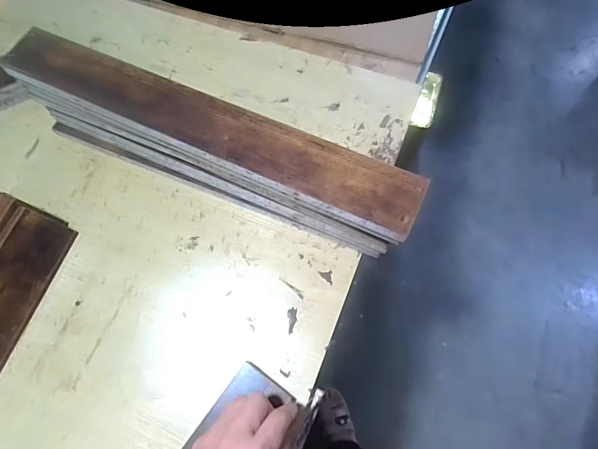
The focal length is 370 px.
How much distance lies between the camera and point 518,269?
4.325ft

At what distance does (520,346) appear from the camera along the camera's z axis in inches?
48.93

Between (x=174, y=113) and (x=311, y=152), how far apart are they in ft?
0.48

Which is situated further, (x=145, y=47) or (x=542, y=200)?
(x=542, y=200)

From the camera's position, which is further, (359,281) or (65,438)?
(359,281)

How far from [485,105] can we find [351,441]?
1383 millimetres

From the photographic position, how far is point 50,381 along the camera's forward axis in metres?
0.40

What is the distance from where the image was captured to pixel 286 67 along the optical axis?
0.54 meters

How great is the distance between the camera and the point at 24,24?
58.1cm

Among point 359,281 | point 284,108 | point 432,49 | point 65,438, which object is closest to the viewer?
point 65,438

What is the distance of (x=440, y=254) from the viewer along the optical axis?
1291 mm

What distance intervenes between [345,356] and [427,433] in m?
0.32

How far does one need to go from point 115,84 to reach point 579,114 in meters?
1.87

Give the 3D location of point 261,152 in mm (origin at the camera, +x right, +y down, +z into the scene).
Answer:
(-35, -68, 349)

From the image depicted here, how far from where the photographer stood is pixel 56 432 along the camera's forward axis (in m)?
0.38

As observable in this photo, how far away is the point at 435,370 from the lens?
1.16 meters

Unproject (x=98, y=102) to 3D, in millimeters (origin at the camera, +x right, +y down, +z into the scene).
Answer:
(-204, -124, 377)

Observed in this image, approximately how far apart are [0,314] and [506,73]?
1879 millimetres

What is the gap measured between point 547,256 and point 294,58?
49.47 inches

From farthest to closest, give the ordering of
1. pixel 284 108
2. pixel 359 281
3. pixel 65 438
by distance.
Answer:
pixel 359 281 → pixel 284 108 → pixel 65 438

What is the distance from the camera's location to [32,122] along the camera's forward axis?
1.707 feet

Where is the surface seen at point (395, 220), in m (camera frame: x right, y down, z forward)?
(0.083, -0.003, 0.320)

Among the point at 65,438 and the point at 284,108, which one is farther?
the point at 284,108
